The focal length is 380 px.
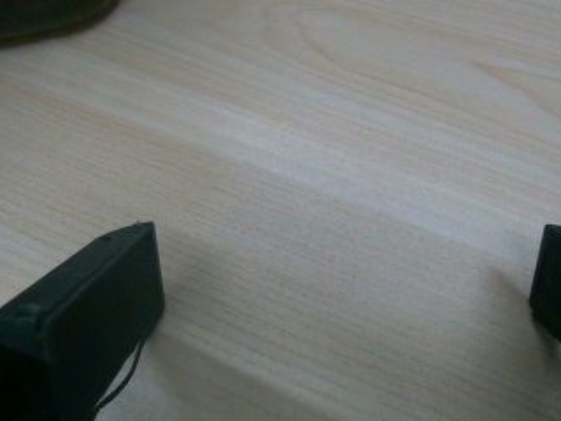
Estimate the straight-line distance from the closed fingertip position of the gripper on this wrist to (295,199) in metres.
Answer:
0.017

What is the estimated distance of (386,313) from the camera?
0.313 ft

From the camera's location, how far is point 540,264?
0.077 meters

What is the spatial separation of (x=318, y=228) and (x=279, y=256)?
0.013m

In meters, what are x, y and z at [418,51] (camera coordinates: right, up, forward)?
(0.051, 0.059, 0.137)

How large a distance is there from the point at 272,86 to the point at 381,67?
0.040 m

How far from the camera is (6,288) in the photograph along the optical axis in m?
0.107

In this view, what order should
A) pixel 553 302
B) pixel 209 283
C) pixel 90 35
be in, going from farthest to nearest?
pixel 90 35 → pixel 209 283 → pixel 553 302

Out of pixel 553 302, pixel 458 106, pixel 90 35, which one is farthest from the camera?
pixel 90 35

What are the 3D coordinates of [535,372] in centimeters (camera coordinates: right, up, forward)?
(6.1, -3.9, 8.6)

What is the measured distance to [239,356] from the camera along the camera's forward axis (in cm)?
9.4

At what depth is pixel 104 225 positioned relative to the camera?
4.45 inches

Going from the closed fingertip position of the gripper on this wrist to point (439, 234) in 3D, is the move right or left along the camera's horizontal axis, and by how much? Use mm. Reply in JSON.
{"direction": "right", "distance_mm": 27}

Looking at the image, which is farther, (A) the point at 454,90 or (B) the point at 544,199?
(A) the point at 454,90

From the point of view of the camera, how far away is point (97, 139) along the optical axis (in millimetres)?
128

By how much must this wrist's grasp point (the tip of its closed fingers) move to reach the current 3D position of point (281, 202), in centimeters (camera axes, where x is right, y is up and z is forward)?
(-1.8, 0.9, 0.1)

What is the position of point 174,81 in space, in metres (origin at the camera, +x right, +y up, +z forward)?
(-0.037, 0.045, 0.137)

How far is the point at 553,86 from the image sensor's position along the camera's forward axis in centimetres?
12.5

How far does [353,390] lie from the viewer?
88mm

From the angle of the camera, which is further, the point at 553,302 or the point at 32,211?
the point at 32,211

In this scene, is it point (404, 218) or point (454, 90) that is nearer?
point (404, 218)

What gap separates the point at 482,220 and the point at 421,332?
0.038 metres

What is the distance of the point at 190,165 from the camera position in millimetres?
121

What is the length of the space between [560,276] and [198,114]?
11.1 centimetres

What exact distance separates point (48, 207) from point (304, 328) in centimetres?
8.3

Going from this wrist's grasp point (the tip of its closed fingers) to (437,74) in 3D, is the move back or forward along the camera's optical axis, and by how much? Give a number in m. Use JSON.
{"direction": "forward", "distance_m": 0.019}
